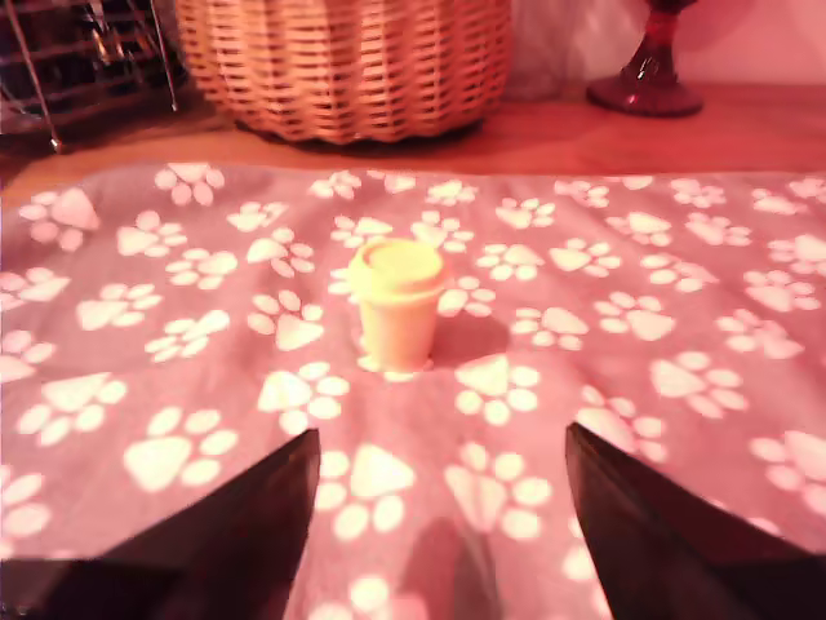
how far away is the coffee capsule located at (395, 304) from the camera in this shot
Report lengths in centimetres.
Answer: Approx. 19.2 cm
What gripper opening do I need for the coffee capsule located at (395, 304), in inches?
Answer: Approx. 1.1 in
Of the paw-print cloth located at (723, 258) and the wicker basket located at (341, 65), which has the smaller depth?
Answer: The paw-print cloth
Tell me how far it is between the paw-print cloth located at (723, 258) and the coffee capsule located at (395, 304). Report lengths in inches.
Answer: Approx. 7.3 in
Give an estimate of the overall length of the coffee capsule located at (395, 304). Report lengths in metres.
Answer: Approx. 0.049 m
